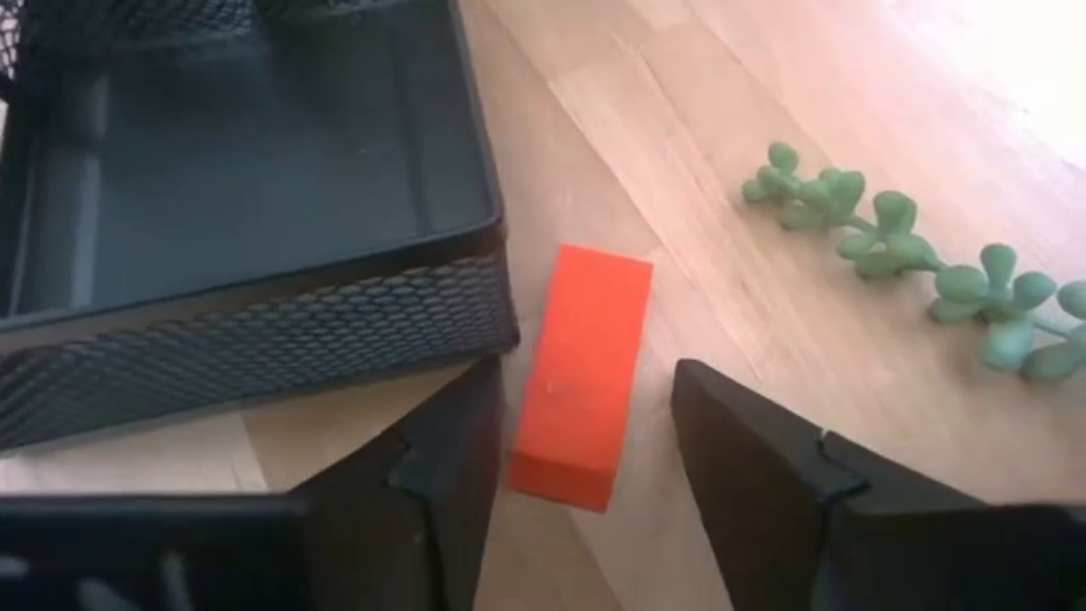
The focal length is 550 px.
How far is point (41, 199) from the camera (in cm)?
11.7
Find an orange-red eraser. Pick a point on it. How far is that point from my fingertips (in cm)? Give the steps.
Where the fingertips would meet: at (594, 399), depth ≈ 10.9 cm
Orange-red eraser: at (567, 448), depth ≈ 9.2 cm
Forward = object depth - fingertip depth = 9.2 - 10.9 = -1.7 cm
Right of the fingertips ≈ -0.6 cm
Down from the fingertips ≈ 0.5 cm
Total distance = sqrt(forward^2 + right^2 + down^2) = sqrt((-1.7)^2 + (-0.6)^2 + 0.5^2) = 1.9 cm
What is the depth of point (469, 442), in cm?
7.4
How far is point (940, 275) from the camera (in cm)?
10.6
